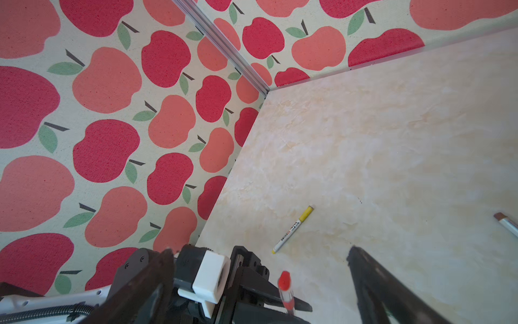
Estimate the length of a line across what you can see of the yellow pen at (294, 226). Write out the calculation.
Physical size ~ 14.3 cm
Endpoints: (272, 253), (311, 207)
Size in the image = sqrt((311 - 272)**2 + (253 - 207)**2) = 60 px
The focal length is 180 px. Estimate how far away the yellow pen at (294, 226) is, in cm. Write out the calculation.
Distance = focal length * physical size / size in the image = 180 * 14.3 / 60 = 42.9 cm
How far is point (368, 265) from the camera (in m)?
0.08
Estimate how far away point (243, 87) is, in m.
0.84
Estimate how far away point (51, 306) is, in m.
0.26
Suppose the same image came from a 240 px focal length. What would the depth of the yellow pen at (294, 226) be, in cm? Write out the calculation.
Distance = focal length * physical size / size in the image = 240 * 14.3 / 60 = 57.2 cm
